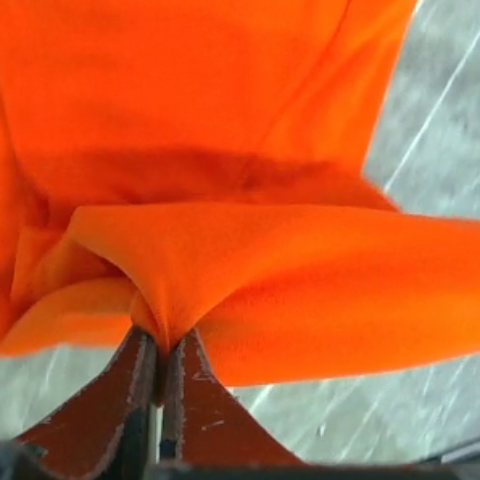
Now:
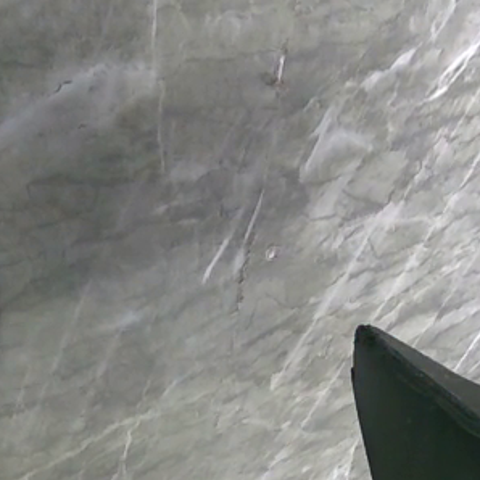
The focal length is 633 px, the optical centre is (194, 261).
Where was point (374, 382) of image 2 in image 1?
on the gripper
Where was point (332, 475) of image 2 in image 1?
hidden
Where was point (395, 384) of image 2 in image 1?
on the gripper
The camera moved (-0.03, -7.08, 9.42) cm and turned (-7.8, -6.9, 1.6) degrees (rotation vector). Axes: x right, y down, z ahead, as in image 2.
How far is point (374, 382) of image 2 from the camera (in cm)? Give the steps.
Same point in image 1: it moves with the camera, so can't triangulate
Depth ≈ 13.1 cm
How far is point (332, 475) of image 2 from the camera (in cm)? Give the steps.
Same point in image 1: hidden, so can't triangulate
Depth ≈ 28.1 cm
